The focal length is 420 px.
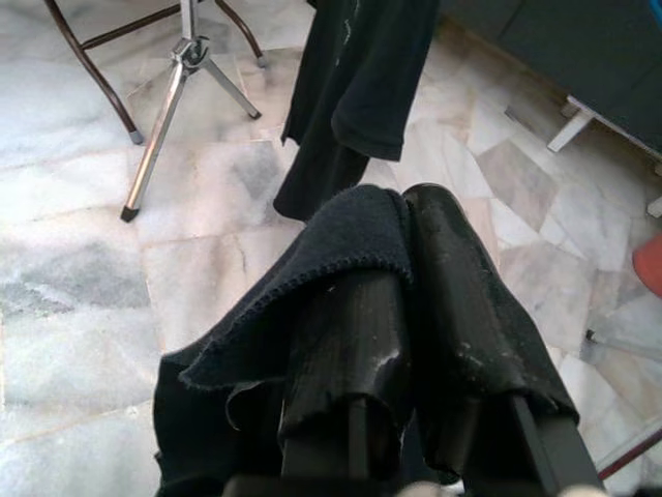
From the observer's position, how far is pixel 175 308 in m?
0.835

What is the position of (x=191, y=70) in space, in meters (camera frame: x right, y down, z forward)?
(-0.277, -0.336, 0.809)

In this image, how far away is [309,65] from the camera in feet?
2.440

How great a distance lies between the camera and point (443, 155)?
1.269 metres

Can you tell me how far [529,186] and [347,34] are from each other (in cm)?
99.3

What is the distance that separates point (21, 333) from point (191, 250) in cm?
33.9

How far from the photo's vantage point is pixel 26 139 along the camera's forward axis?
92.6cm

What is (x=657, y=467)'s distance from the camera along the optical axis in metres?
0.943

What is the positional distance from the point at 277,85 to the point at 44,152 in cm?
62.9

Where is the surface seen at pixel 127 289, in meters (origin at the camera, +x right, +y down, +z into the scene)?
(-0.414, 0.095, 0.828)

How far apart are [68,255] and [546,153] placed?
1433mm

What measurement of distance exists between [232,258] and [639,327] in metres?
1.113

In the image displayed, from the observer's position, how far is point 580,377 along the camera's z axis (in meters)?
1.007

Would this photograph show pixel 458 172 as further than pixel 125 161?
Yes

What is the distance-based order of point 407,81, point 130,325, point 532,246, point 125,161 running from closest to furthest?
point 407,81
point 130,325
point 125,161
point 532,246

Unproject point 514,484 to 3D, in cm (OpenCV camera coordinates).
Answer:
(3.0, 4.0, 6.7)

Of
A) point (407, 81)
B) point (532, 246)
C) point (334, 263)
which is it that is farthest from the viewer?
point (532, 246)

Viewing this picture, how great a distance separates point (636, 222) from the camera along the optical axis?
4.459 ft

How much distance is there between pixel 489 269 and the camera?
70mm

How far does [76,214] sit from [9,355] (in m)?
0.300

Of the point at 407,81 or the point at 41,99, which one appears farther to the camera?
the point at 41,99

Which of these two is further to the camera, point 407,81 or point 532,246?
point 532,246

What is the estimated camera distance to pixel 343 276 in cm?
6.3
